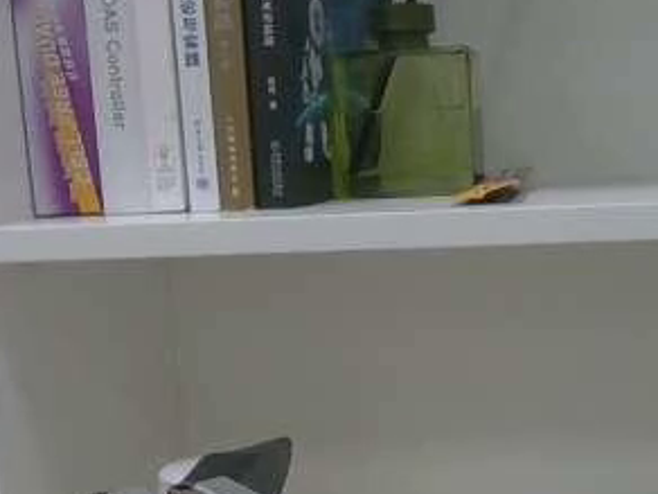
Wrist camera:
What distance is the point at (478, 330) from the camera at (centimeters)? About 66.5 cm from the camera.
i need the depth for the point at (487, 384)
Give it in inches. It's about 26.3 in away.
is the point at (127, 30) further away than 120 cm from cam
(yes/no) no
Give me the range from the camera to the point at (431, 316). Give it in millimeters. 672 mm.
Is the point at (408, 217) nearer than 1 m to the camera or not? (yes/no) yes
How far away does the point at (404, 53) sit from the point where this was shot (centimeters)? 53.3 cm or so.
